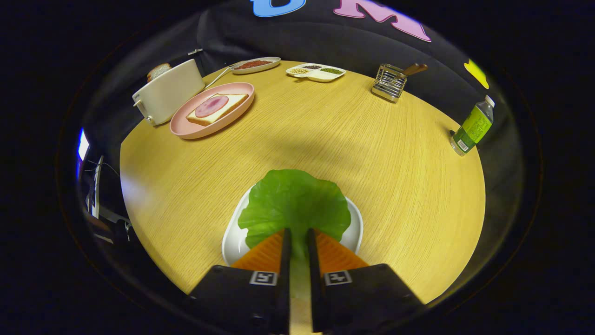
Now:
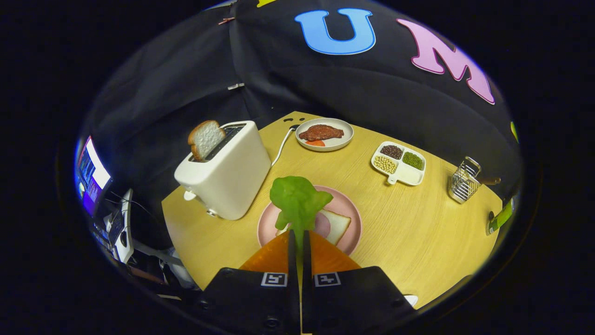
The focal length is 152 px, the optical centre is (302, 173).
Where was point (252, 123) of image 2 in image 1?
[192, 59]
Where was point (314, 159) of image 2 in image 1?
[239, 81]
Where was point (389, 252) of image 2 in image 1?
[283, 123]
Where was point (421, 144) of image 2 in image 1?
[351, 69]
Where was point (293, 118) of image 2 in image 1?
[237, 64]
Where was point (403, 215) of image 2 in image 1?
[305, 98]
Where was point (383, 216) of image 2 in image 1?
[282, 100]
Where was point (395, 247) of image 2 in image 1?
[291, 119]
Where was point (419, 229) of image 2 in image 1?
[324, 107]
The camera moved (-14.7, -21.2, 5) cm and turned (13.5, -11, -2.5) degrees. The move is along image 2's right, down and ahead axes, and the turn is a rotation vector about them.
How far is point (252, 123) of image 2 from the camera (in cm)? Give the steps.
Same point in image 1: (192, 59)
Lens distortion: too large to triangulate
Estimated depth ≈ 31.6 cm
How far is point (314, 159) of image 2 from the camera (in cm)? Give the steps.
Same point in image 1: (239, 81)
Lens distortion: too large to triangulate
Estimated depth ≈ 44.3 cm
